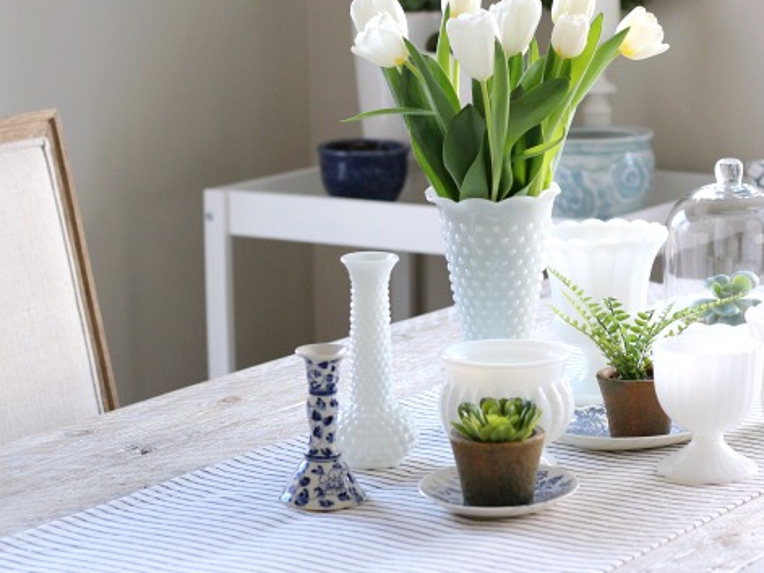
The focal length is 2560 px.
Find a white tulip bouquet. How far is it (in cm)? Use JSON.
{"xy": [498, 75], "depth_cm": 260.0}
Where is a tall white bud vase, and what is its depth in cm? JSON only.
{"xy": [372, 372], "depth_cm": 256.7}
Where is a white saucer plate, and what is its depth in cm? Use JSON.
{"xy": [456, 502], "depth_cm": 242.4}
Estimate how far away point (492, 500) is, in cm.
240.9
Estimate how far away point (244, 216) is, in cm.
451.7
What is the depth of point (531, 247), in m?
2.69
